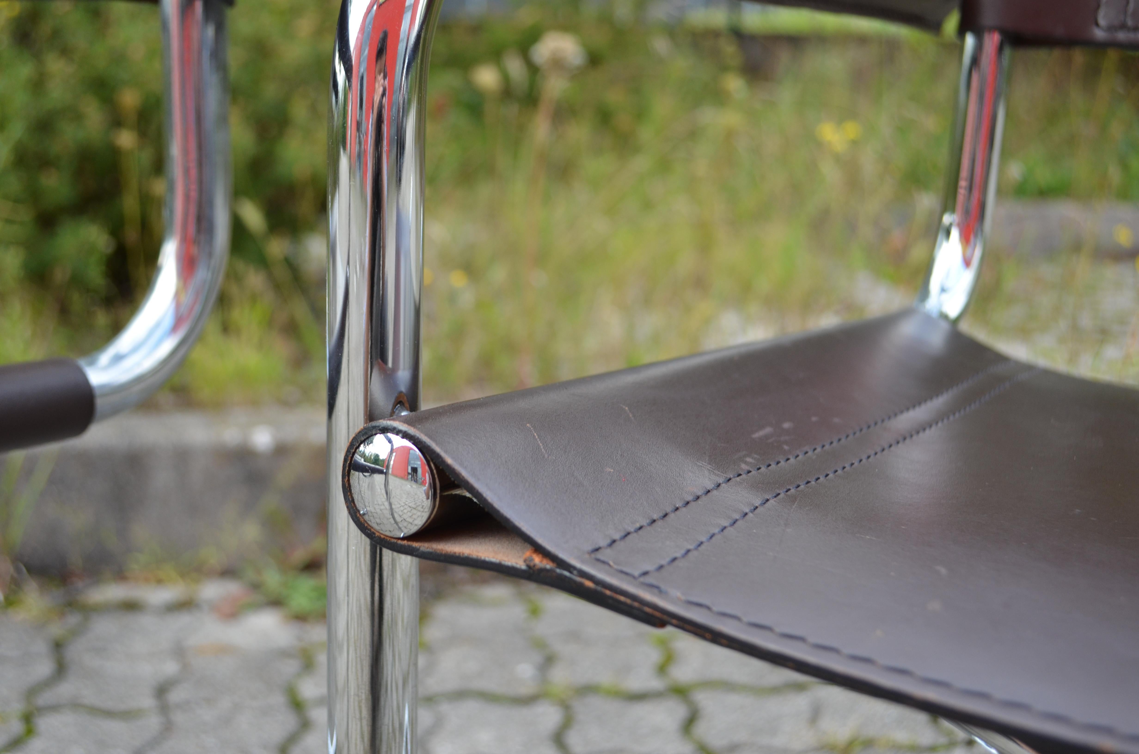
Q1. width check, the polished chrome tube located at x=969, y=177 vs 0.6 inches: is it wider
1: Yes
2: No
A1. 1: Yes

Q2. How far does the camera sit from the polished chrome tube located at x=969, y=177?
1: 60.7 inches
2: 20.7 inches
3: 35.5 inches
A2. 3: 35.5 inches

